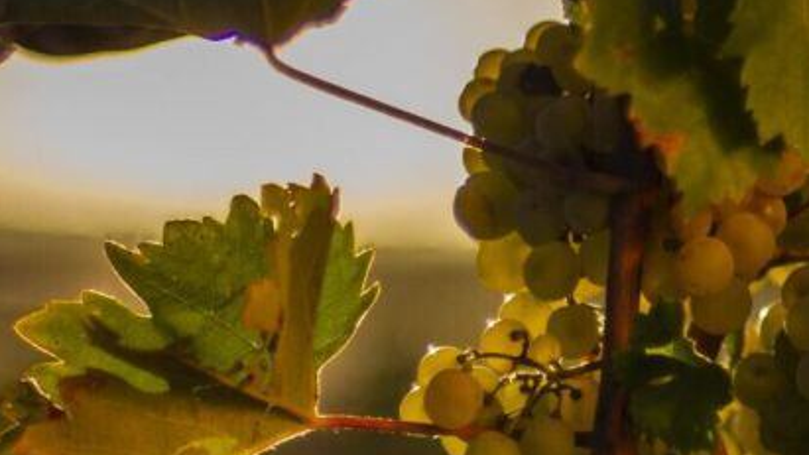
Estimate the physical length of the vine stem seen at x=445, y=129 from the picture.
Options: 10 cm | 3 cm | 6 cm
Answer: 10 cm
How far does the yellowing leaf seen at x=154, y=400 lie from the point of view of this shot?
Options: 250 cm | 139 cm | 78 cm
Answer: 78 cm
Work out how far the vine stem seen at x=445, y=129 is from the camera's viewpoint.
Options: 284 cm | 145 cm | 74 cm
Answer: 74 cm
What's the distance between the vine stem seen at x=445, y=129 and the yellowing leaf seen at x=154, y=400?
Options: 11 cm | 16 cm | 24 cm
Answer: 11 cm
